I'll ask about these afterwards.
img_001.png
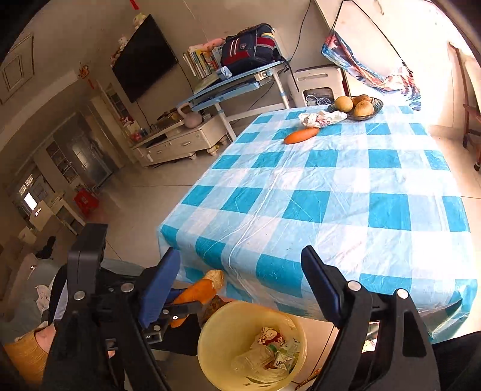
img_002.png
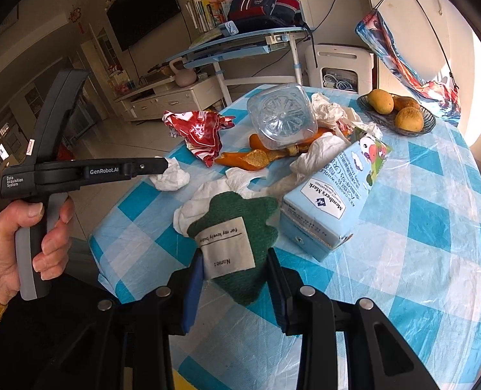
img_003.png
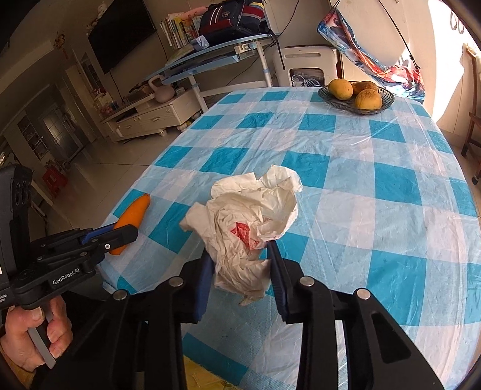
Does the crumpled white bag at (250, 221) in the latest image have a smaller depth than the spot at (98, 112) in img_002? Yes
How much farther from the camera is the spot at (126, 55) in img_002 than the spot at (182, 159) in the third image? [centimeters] 149.5 centimetres
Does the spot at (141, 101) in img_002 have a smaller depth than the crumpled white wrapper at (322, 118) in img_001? No
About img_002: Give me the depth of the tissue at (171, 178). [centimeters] 21.2 centimetres
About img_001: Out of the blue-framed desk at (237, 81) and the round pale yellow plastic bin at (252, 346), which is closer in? The round pale yellow plastic bin
